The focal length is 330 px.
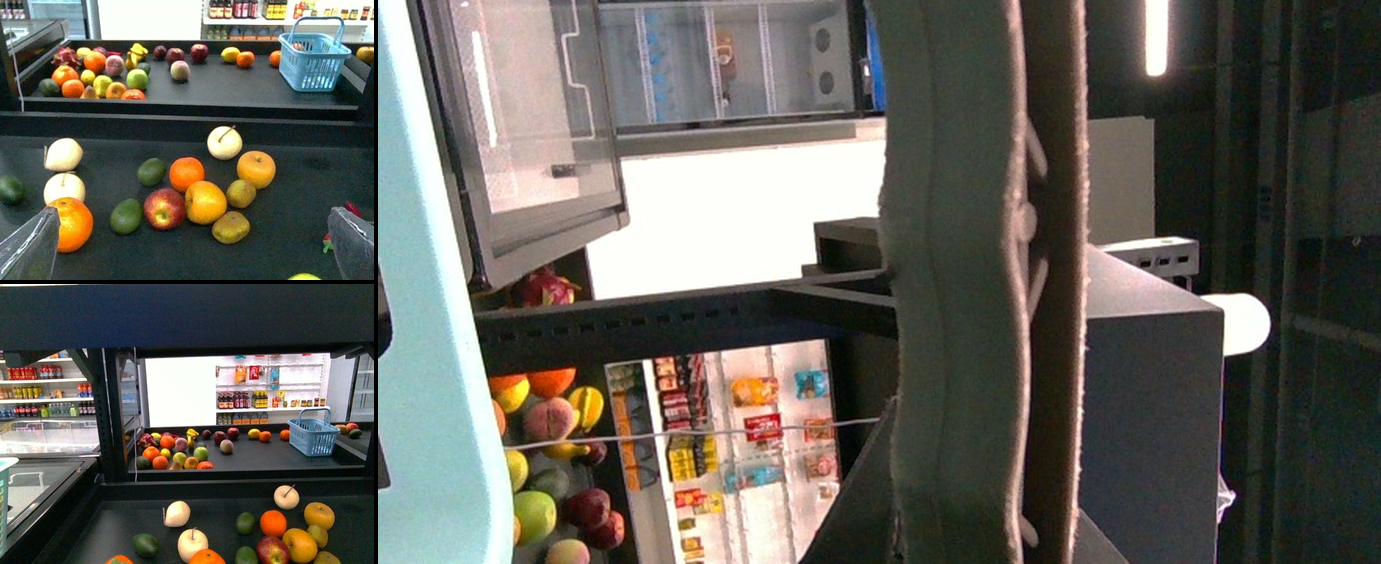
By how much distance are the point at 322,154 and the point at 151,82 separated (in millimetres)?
734

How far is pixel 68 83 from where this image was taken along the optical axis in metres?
1.171

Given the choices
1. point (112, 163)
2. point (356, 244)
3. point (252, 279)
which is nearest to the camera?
point (356, 244)

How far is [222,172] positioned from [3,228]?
50.9 centimetres

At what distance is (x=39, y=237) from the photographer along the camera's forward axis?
0.082 m

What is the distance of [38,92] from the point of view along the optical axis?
4.069ft

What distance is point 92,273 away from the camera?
0.559 meters

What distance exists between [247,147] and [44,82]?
775 mm

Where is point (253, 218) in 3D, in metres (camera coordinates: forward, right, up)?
(0.694, 0.137, -0.162)

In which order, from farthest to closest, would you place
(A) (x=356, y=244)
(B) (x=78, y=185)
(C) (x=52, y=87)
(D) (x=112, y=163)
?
(C) (x=52, y=87), (D) (x=112, y=163), (B) (x=78, y=185), (A) (x=356, y=244)

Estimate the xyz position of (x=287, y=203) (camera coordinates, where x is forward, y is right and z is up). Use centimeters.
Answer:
(73.7, 21.9, -14.0)

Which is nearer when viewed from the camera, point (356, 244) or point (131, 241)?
point (356, 244)

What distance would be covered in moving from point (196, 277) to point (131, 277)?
11.1cm

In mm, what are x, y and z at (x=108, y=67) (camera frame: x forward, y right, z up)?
(1362, -325, 301)

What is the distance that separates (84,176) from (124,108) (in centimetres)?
31.1

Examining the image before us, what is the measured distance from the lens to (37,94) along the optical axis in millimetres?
1218

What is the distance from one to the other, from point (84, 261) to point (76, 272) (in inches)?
0.94

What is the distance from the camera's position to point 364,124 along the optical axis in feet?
3.120

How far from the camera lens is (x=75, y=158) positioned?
0.794m

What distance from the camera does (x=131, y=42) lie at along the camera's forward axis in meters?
1.643

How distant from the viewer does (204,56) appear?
1579 mm

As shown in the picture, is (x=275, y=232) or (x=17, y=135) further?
(x=17, y=135)

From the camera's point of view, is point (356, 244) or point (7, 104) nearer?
point (356, 244)
